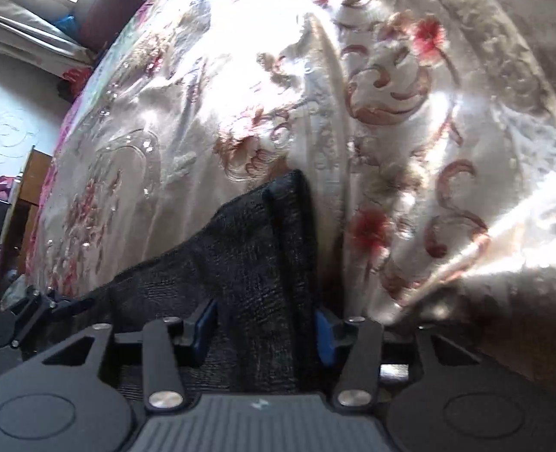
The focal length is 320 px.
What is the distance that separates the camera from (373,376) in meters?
0.063

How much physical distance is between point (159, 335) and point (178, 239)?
0.536ft

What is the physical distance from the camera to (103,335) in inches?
2.89

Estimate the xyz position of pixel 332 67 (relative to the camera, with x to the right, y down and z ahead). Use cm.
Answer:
(3.1, -8.7, 16.1)

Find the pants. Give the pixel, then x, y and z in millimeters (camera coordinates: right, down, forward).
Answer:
[246, 250], at (-16, 12, 160)

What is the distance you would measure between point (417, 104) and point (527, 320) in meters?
0.092

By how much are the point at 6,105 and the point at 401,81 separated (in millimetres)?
3000

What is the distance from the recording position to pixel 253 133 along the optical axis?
8.00 inches

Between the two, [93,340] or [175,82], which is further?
[175,82]

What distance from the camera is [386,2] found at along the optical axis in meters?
0.131

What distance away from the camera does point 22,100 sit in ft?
6.394

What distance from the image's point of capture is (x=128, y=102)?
1.713ft

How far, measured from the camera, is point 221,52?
30.7 cm

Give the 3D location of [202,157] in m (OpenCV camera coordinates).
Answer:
(-0.059, -0.055, 0.247)

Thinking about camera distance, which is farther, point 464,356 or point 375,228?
point 375,228

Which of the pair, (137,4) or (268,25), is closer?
(268,25)

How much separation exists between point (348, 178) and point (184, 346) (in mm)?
98

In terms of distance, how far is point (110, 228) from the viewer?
1.189 feet
